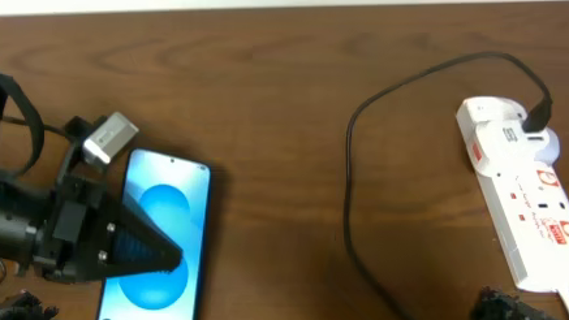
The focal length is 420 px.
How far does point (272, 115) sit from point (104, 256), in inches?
10.6 in

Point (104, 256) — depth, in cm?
27.0 cm

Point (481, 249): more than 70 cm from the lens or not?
no

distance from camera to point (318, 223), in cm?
40.4 cm

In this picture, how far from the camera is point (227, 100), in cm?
50.4 cm

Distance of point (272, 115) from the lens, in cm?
48.9 cm

